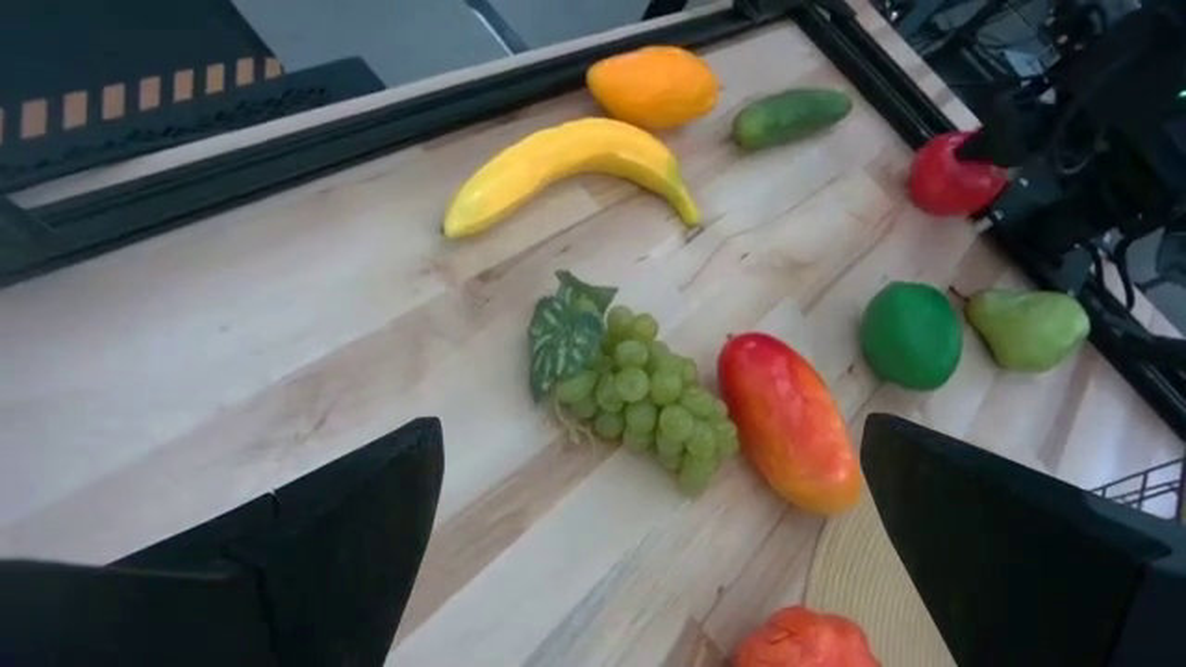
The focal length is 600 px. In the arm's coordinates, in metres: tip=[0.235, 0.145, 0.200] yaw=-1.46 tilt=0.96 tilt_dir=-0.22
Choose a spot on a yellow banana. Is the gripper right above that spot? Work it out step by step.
Yellow banana: at (590, 145)
Going straight down, the gripper lands at: (431, 594)
Offset right in the image ≈ 0.059 m
Offset up in the image ≈ 0.278 m
Image right, in the arm's axes = (cos(yaw), sin(yaw)) = (cos(-1.46), sin(-1.46)) = (0.111, -0.994)
Image up, in the arm's axes = (-sin(yaw), cos(yaw)) = (0.994, 0.111)
Move = offset right × image right + offset up × image up = 0.059 × (0.111, -0.994) + 0.278 × (0.994, 0.111) = (0.283, -0.028) m
Goal = tip + move = (0.235, 0.145) + (0.283, -0.028) = (0.518, 0.117) m
Distance to move = √(0.283² + (-0.028)²) = 0.284 m
Lined up (within 0.02 m)? 0.284 ≥ 0.02, so no
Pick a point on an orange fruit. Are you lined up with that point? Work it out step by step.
Orange fruit: at (653, 84)
Going straight down, the gripper lands at: (431, 594)
Offset right in the image ≈ 0.103 m
Offset up in the image ≈ 0.350 m
Image right, in the arm's axes = (cos(yaw), sin(yaw)) = (cos(-1.46), sin(-1.46)) = (0.111, -0.994)
Image up, in the arm's axes = (-sin(yaw), cos(yaw)) = (0.994, 0.111)
Move = offset right × image right + offset up × image up = 0.103 × (0.111, -0.994) + 0.350 × (0.994, 0.111) = (0.359, -0.064) m
Goal = tip + move = (0.235, 0.145) + (0.359, -0.064) = (0.594, 0.081) m
Distance to move = √(0.359² + (-0.064)²) = 0.365 m
Lined up (within 0.02 m)? 0.365 ≥ 0.02, so no
